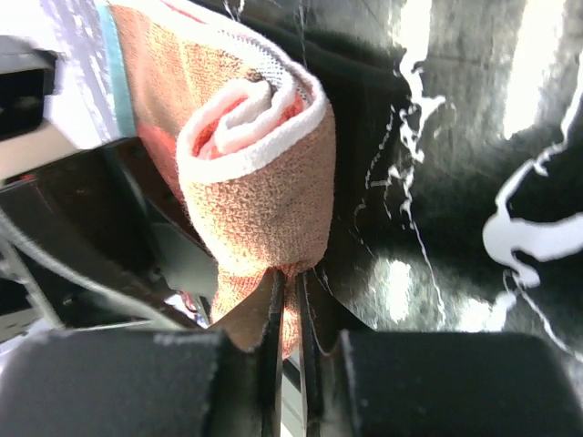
How far do the fingertips need to slide left or right to match up with the towel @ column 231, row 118?
left by 1.7 cm
Suppose you drive the end effector forward by 2 cm. Would you still come up short of the towel? Reply YES or NO.
NO
